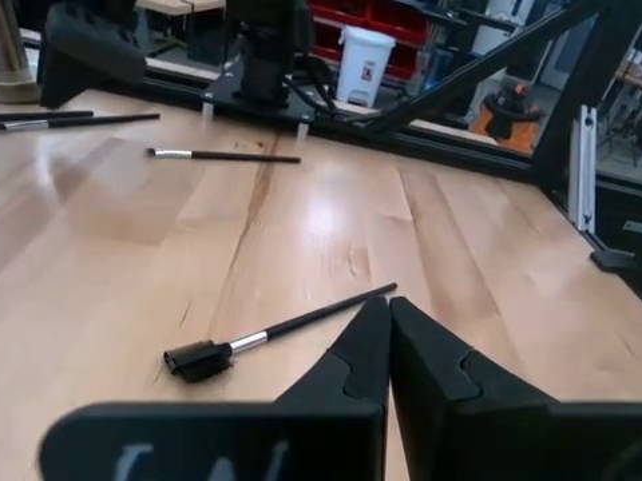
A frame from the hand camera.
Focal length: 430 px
the spot at (x=391, y=165) depth:
48.9 centimeters
range to the spot at (x=324, y=39):
360.8 centimeters
distance from the spot at (x=403, y=87) to the spot at (x=442, y=410):
383.8 centimeters
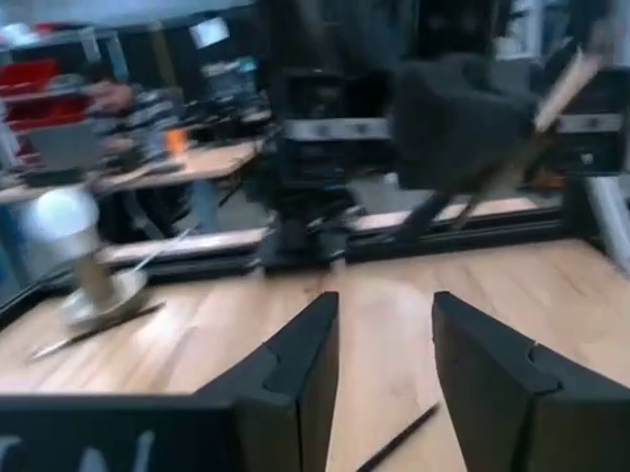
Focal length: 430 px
the spot at (x=595, y=180) depth:
46.5 centimeters
range to the spot at (x=201, y=220):
216.8 centimeters
distance from the spot at (x=410, y=146) to the spot at (x=201, y=220):
206.2 centimeters
